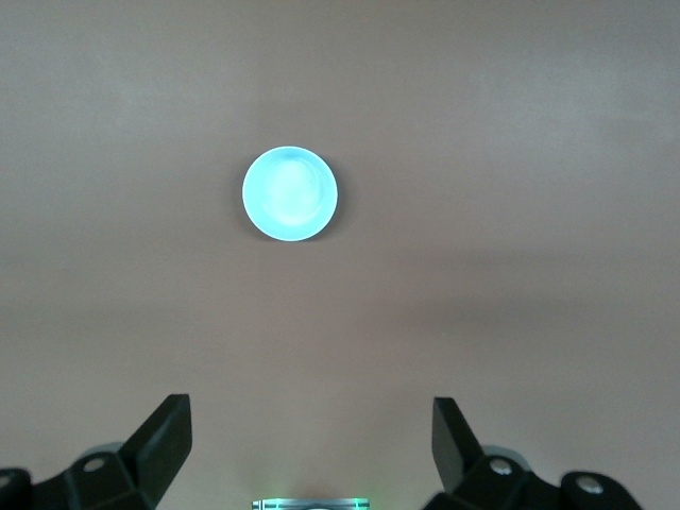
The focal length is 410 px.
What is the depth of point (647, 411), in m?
0.677
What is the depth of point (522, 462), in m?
0.687
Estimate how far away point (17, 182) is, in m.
0.543
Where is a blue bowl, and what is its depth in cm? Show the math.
Location: (289, 185)
Edges: (242, 193), (337, 193)
Span in pixels = 337 - 242 = 95 px
True span ≈ 12.4 cm
Distance from the camera = focal length * true span / span in pixels = 410 * 12.4 / 95 = 53.5 cm
